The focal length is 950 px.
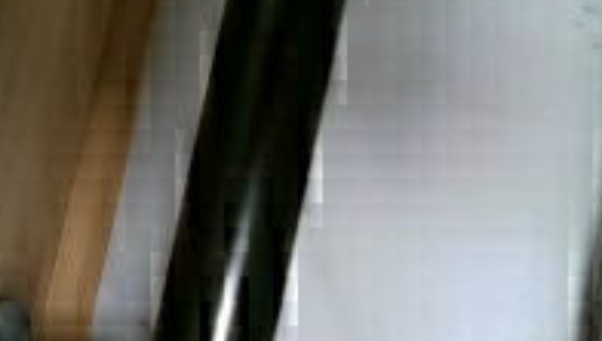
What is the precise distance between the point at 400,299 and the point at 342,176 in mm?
36

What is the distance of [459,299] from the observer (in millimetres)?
255

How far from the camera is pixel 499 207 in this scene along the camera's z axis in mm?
258

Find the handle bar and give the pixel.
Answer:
[238,216]

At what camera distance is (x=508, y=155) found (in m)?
0.259

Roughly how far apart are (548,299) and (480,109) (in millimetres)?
53

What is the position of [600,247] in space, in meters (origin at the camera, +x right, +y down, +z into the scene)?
(0.078, 0.020, 0.256)

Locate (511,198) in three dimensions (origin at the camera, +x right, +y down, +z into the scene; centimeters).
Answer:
(5.6, 0.7, 25.8)

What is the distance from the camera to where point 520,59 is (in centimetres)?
26.2

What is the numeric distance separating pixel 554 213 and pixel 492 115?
31mm

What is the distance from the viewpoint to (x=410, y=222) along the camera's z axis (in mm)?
257

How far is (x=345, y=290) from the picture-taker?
254 mm

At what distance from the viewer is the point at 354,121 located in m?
0.260

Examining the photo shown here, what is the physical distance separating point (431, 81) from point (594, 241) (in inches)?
2.36

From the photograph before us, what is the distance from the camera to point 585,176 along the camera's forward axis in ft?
0.847
